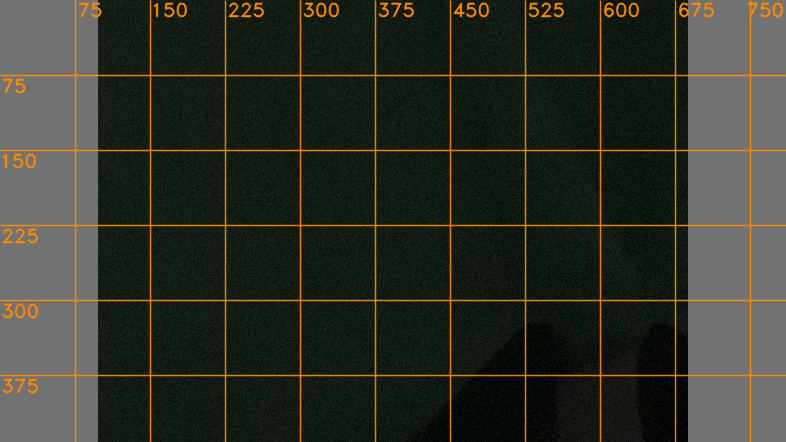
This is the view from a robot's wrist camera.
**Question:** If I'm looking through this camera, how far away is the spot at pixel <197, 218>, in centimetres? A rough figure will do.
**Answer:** 15 cm

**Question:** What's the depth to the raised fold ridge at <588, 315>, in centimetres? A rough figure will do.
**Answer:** 14 cm

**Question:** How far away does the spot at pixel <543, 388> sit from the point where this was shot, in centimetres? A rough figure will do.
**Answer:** 8 cm

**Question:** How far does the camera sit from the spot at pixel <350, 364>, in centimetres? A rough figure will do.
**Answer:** 15 cm

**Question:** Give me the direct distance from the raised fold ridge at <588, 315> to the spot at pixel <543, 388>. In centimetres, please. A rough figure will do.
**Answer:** 6 cm

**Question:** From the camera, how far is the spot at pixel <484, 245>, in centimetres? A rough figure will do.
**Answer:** 14 cm

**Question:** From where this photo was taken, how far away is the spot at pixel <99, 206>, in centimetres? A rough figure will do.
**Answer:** 15 cm

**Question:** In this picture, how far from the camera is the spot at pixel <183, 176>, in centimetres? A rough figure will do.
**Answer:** 15 cm

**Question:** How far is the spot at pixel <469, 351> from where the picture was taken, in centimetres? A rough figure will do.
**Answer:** 14 cm

